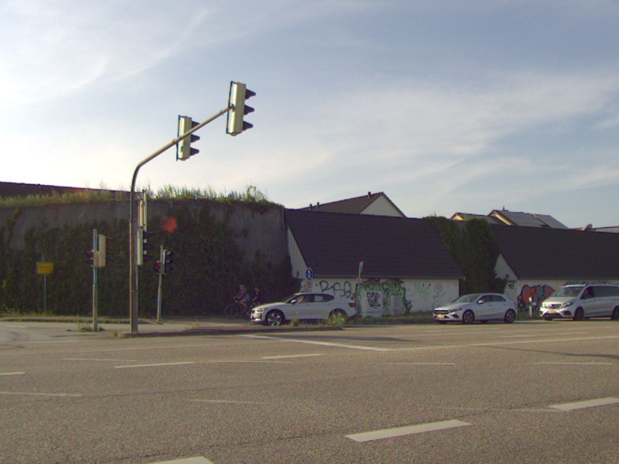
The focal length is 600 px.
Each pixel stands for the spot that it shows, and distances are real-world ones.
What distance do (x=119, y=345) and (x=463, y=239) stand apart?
35959 millimetres

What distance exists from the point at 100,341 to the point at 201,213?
1965 centimetres

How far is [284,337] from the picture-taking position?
52.7 feet

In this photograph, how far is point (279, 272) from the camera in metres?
36.0

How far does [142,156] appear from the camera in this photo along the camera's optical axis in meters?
18.5

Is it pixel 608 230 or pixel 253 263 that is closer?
pixel 253 263

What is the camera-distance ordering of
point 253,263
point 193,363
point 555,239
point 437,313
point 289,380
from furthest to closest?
1. point 555,239
2. point 253,263
3. point 437,313
4. point 193,363
5. point 289,380

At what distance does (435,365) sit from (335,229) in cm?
2784

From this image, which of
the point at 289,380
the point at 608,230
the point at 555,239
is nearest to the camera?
the point at 289,380

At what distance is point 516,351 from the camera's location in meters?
12.3

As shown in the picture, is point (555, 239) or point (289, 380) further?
point (555, 239)

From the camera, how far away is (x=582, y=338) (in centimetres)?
1529

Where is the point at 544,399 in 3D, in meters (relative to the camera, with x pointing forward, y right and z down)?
(7.41, 2.84, 1.96)

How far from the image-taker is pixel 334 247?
120ft

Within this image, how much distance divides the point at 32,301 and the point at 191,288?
9510 millimetres

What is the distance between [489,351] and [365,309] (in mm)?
19952

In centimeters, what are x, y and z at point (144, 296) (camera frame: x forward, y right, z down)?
(3151, -888, 335)

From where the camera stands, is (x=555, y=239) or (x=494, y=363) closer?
(x=494, y=363)

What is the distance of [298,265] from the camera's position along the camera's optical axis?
117 ft

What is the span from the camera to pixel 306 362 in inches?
402

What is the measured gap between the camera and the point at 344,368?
955 cm

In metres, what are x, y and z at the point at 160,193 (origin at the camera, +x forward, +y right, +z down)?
(32.96, -8.30, -2.04)

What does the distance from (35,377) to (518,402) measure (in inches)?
253
